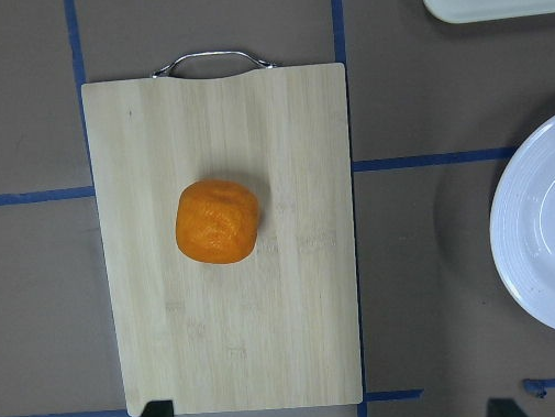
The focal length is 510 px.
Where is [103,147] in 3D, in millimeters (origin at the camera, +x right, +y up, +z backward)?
(-161, 56, -476)

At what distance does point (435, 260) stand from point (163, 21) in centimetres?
33.8

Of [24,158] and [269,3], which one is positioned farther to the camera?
[24,158]

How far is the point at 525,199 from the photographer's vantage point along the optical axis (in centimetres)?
45.6

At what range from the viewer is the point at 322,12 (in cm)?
45.9

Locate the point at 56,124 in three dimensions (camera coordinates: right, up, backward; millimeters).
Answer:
(-207, 78, -485)

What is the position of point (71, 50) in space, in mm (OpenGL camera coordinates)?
(-188, 145, -474)

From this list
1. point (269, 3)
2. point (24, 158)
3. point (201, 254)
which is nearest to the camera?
point (201, 254)

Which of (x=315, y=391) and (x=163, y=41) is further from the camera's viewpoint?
(x=315, y=391)

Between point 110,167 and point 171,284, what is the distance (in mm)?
124

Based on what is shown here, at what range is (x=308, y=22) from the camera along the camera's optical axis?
46.1 cm

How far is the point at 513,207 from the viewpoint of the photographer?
17.86 inches

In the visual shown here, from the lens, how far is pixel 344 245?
48.3 cm

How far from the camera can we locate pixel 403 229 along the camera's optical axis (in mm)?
486

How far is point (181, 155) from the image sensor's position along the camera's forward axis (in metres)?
0.474

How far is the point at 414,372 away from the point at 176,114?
0.343 meters

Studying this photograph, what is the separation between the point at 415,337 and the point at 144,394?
0.281 metres

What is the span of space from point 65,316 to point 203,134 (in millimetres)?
234

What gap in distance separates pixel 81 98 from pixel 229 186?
0.543 ft

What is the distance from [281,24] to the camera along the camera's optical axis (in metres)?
0.462

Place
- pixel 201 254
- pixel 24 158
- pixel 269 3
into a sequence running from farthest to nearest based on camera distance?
pixel 24 158 > pixel 269 3 > pixel 201 254

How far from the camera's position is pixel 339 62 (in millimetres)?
465

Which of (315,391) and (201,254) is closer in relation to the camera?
(201,254)
